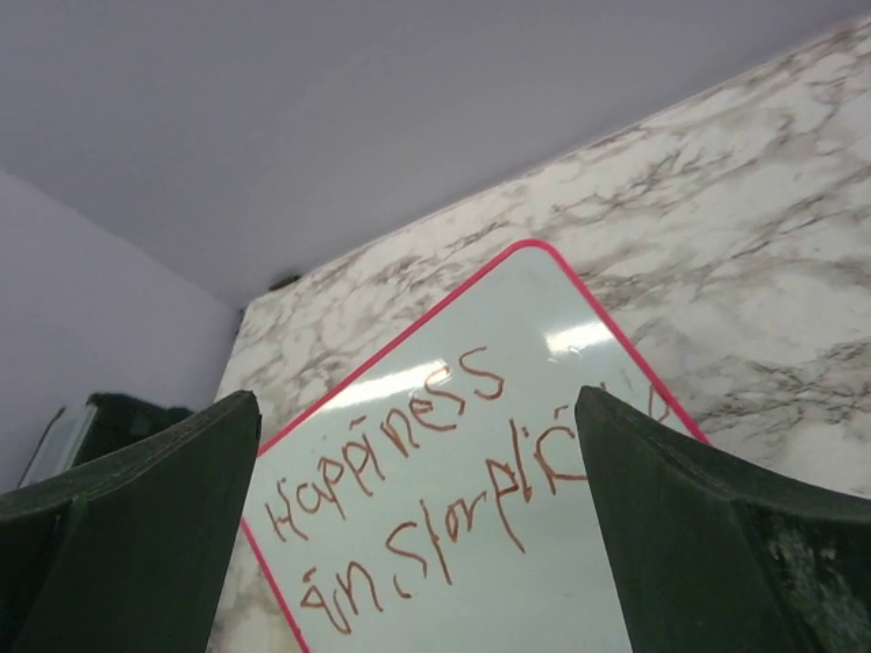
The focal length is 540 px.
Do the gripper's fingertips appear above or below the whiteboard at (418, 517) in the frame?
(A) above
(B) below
(A) above

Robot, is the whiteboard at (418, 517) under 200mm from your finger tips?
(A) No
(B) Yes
(A) No

